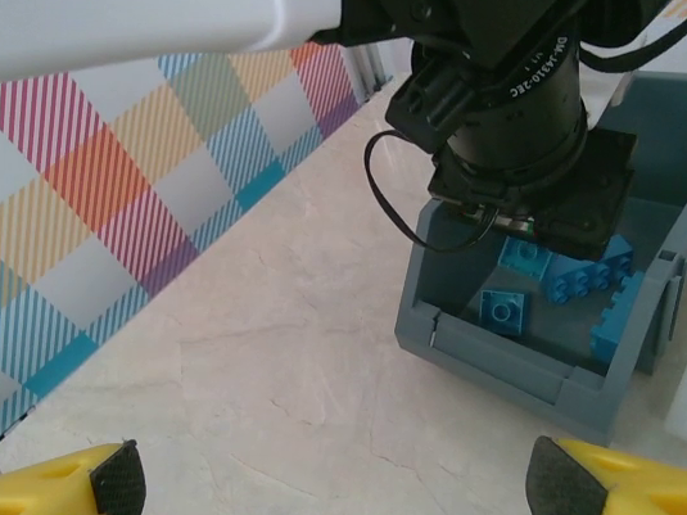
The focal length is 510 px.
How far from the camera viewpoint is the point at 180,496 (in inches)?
15.20

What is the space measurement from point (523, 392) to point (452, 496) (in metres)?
0.084

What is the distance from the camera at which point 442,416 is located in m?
0.366

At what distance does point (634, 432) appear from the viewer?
319 mm

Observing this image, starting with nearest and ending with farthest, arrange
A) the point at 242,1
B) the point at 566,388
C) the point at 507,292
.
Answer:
the point at 242,1 → the point at 566,388 → the point at 507,292

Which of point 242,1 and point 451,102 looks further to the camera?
point 451,102

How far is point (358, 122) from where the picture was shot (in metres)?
0.696

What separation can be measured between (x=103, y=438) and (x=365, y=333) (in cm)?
26.3

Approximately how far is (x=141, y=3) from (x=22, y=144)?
0.472 m

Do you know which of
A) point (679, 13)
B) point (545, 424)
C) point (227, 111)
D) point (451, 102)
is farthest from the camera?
point (227, 111)

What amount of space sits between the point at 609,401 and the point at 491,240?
173 millimetres

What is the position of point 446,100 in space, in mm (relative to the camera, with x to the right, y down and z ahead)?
(36, -55, 180)

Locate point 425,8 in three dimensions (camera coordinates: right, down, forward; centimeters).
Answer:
(2.2, -6.7, 13.9)

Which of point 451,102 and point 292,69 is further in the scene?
point 292,69

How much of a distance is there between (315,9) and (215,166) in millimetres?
562

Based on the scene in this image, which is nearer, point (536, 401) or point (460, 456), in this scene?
point (536, 401)

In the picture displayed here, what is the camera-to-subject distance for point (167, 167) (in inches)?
24.14

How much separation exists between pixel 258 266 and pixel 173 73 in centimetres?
24.8

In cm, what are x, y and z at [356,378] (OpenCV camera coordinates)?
(1.0, 10.0, 41.3)

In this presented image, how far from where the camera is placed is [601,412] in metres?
0.279

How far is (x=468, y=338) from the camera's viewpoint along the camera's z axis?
33.7 centimetres

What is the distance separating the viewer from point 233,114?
2.162 feet

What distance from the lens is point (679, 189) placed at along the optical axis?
1.353 feet
